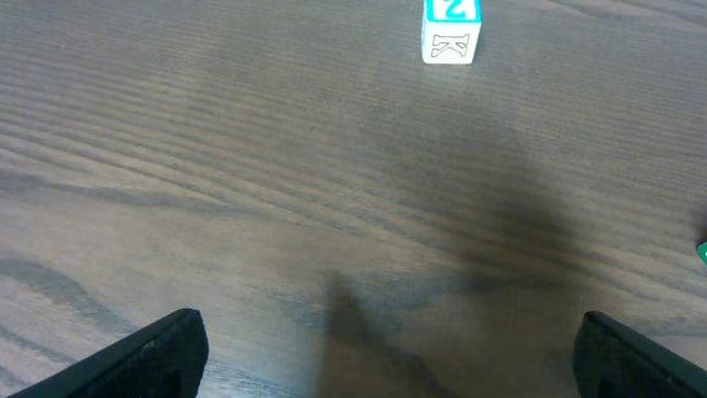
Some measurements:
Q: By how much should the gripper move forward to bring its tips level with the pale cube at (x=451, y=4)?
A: 16.9 centimeters
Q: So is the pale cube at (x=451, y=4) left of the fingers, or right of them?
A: right
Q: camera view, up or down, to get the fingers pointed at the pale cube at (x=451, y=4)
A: up
